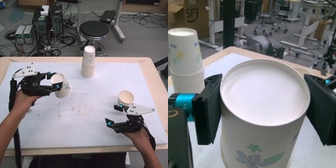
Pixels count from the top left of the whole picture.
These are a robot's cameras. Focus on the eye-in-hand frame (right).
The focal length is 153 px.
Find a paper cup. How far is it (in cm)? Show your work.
Location: (263, 115)
Edge pixels: (221, 113), (305, 113)
Size in the image = 305 - 221 = 84 px
True size ≈ 4.7 cm
Distance = focal length × true size / size in the image = 153 × 4.7 / 84 = 8.6 cm
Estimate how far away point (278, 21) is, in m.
3.814
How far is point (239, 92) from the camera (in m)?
0.091
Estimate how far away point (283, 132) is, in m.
0.077
